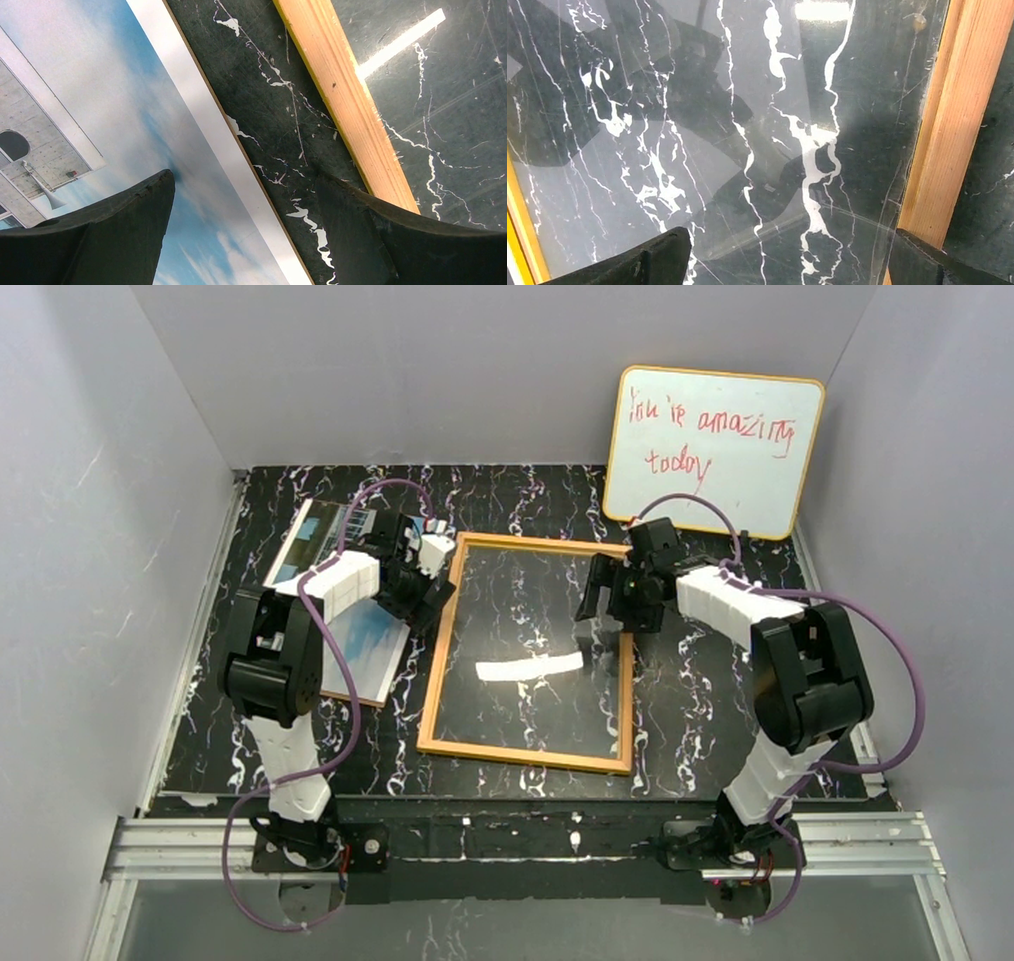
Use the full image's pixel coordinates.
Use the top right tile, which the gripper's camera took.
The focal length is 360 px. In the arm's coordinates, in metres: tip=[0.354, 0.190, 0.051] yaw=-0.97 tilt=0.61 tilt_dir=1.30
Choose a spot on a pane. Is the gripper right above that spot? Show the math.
Pane: pixel (728, 158)
Where the gripper would land: (818, 202)
Gap right in the picture ≈ -0.053 m
Gap up in the picture ≈ 0.017 m
Picture right, in the arm's axes = (cos(yaw), sin(yaw)) = (cos(-0.97), sin(-0.97)) = (0.565, -0.825)
Picture up, in the arm's axes = (-sin(yaw), cos(yaw)) = (0.825, 0.565)
Move = gap right * picture right + gap up * picture up = -0.053 * (0.565, -0.825) + 0.017 * (0.825, 0.565) = (-0.016, 0.053) m
New position = tip + move = (0.354, 0.190) + (-0.016, 0.053) = (0.338, 0.243) m
Length of the move = sqrt((-0.016)^2 + 0.053^2) = 0.055 m
Lined up (within 0.02 m)? 0.055 >= 0.02, so no
